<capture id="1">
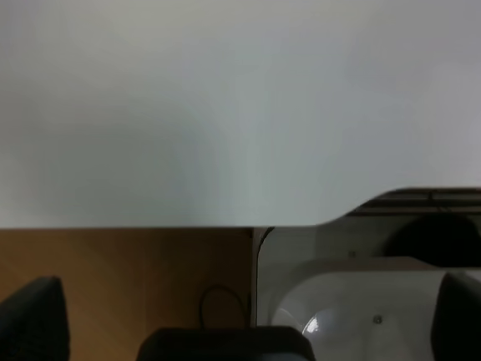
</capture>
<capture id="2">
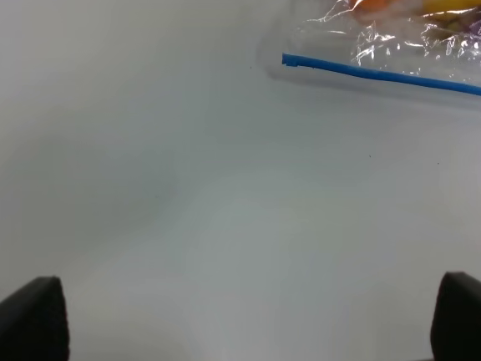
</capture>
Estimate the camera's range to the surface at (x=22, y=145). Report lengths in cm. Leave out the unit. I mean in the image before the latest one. 27.9
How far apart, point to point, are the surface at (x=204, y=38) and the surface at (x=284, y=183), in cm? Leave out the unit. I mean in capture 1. 9.2
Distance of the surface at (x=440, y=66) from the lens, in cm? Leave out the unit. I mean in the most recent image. 47.3
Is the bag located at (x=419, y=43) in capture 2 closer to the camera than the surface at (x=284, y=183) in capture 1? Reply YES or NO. NO
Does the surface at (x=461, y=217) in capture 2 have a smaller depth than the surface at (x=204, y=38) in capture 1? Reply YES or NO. NO
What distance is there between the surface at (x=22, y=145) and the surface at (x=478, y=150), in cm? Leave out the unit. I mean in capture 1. 26.1
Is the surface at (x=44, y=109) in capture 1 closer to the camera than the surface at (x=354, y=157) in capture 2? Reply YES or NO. YES
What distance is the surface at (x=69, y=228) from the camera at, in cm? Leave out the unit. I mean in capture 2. 39.2
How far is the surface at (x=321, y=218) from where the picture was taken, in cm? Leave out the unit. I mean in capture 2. 40.4
